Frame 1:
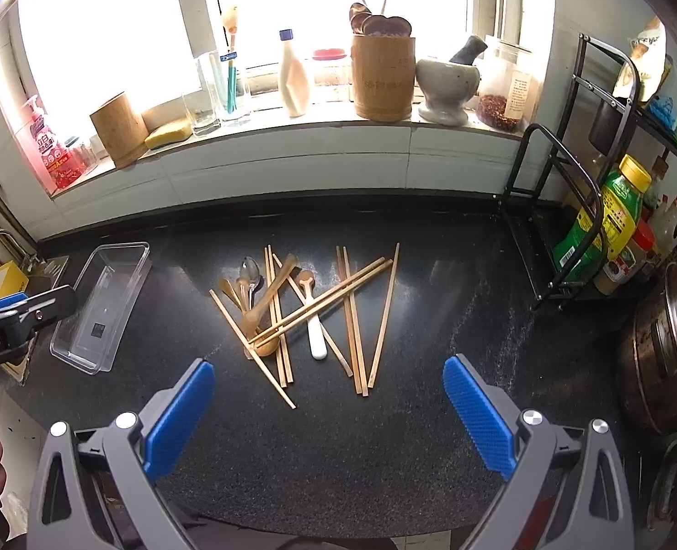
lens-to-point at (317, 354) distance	35.0 cm.
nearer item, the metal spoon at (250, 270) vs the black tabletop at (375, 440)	The black tabletop.
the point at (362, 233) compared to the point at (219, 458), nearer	The point at (219, 458).
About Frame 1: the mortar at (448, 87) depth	31.9 cm.
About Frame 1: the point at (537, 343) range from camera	33.9 cm.
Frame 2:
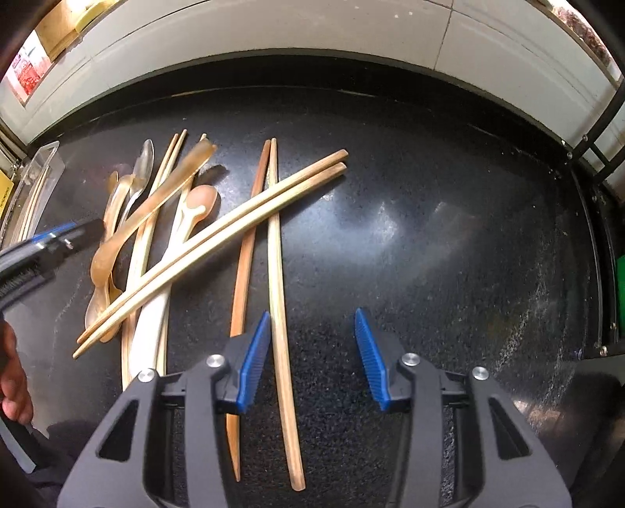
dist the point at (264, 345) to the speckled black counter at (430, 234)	11.9 cm.
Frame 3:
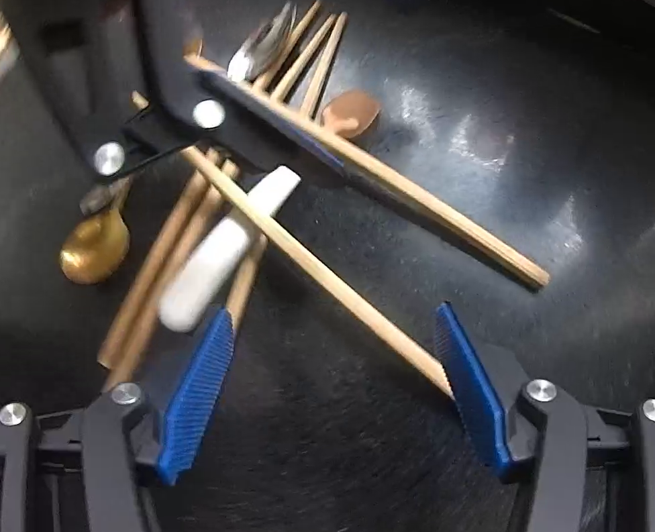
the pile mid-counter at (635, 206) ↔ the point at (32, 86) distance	43.3 cm.
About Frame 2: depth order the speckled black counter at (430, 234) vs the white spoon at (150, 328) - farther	The speckled black counter.
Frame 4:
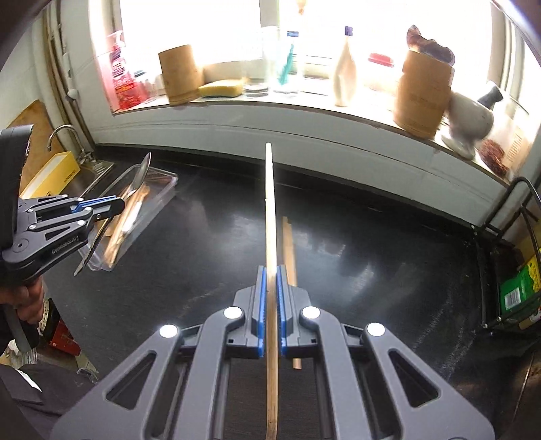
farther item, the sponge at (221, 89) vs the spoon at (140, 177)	The sponge.
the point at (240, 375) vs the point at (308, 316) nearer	The point at (308, 316).
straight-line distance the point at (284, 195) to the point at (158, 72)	50.9 cm.
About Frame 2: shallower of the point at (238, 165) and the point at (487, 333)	The point at (487, 333).
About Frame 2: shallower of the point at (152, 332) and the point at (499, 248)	The point at (152, 332).
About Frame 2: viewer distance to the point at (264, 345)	10.4 cm.
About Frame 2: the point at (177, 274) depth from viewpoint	12.2 cm.
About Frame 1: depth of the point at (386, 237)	47.1 cm.
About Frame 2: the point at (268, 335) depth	11.3 cm.
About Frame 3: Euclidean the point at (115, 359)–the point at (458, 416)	15.2 cm.
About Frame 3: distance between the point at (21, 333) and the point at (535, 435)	24.8 cm.
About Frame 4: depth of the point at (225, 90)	35.1 cm.
